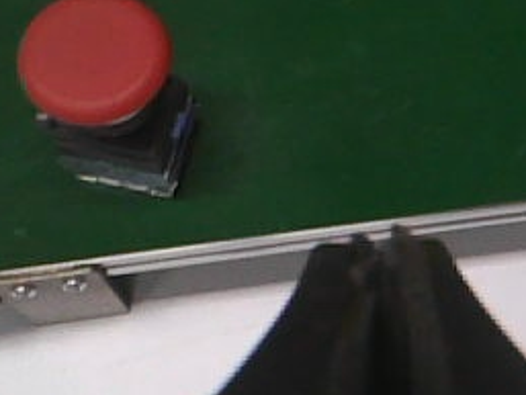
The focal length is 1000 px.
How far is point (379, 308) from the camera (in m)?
0.112
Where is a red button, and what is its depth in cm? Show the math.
Position in the image: (95, 50)
Edge pixels: (19, 58), (170, 58)
Size in the image = 170 - 19 = 151 px
Real size ≈ 4.0 cm
Depth = focal length · real size / size in the image = 1000 · 4.0 / 151 = 26.5 cm
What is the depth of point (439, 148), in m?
0.328
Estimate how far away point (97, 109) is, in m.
0.269
